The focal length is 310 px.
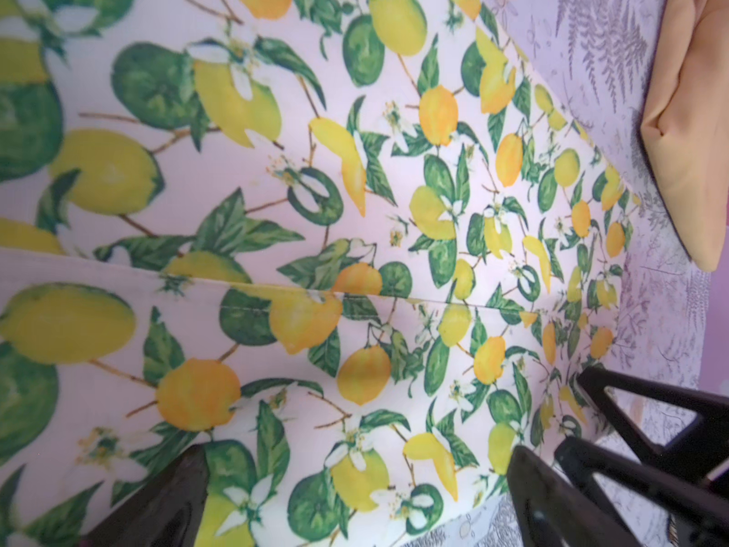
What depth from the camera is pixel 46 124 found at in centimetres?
7.6

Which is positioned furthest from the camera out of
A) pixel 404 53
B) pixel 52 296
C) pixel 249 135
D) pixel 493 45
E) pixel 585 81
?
pixel 585 81

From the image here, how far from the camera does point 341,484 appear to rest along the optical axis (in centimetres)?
12.0

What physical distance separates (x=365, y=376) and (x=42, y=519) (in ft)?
0.33

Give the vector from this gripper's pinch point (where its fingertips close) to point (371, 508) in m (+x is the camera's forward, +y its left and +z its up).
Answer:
(0.036, -0.005, -0.040)

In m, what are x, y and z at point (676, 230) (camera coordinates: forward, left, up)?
(0.345, -0.345, 0.043)

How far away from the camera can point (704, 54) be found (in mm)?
273

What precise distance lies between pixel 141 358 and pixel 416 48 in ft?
0.49

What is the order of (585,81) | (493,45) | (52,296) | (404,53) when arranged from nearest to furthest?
(52,296) → (404,53) → (493,45) → (585,81)

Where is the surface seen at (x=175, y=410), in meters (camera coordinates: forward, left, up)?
(0.090, 0.057, -0.039)

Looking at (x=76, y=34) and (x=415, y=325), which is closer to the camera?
(x=76, y=34)

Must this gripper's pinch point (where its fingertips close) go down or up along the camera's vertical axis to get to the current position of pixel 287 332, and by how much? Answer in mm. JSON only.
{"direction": "up", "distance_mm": 35}

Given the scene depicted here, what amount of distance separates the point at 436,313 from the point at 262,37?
121 millimetres

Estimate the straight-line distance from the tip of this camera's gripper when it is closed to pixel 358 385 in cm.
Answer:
3.4

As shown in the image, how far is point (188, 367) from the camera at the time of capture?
92mm

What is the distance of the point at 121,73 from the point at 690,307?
0.58m

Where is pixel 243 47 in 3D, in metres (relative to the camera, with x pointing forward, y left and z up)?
(0.099, 0.038, 0.066)

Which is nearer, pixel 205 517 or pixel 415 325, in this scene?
pixel 205 517

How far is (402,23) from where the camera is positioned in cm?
12.9

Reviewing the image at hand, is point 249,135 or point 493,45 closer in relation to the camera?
point 249,135

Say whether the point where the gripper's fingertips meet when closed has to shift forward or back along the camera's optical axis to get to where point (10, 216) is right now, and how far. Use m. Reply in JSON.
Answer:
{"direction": "back", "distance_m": 0.019}

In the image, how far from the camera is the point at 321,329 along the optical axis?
0.375 feet

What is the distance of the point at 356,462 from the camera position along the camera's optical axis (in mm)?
123

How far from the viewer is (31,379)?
0.07 m

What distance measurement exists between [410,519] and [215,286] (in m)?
0.13

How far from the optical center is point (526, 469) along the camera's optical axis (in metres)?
0.08
